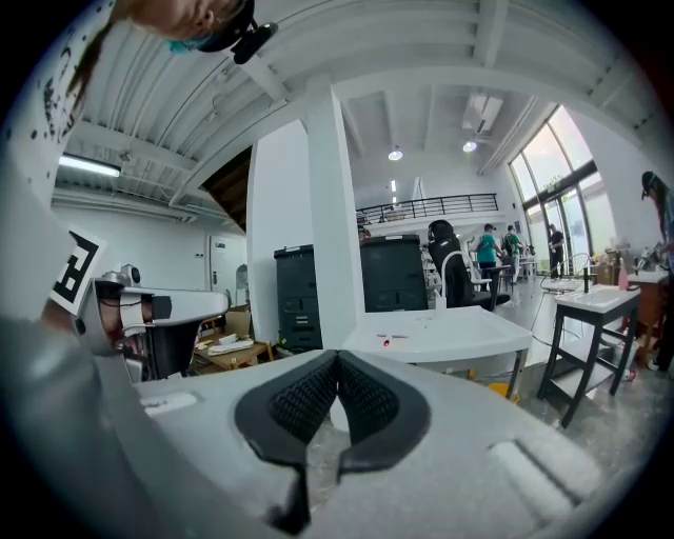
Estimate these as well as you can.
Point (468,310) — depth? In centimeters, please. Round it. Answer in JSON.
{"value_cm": 73}

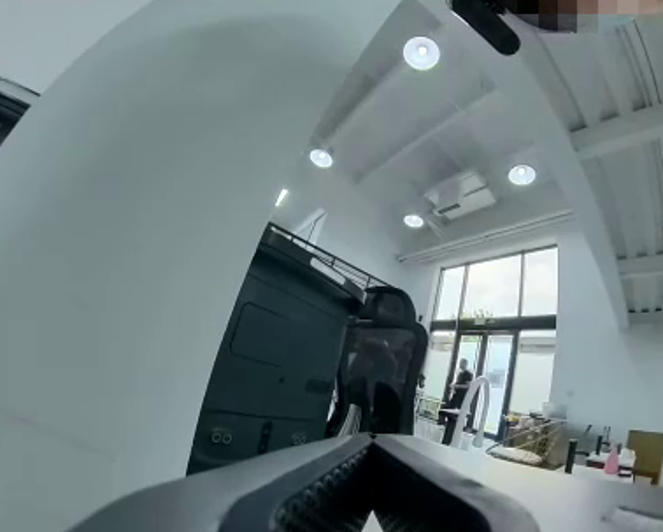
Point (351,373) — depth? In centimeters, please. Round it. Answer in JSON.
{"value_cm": 109}

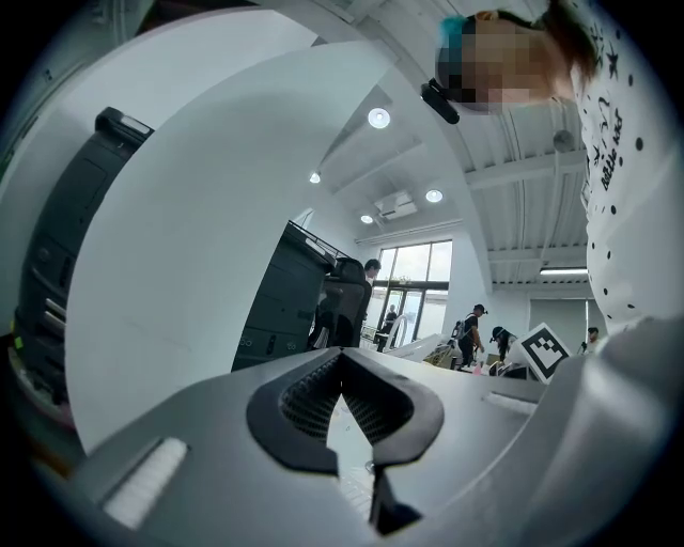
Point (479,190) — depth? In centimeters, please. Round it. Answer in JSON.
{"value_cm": 150}

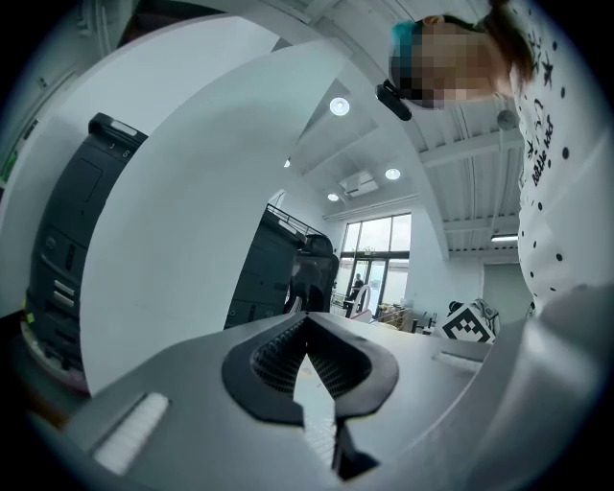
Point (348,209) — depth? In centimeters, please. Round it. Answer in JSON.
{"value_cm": 662}

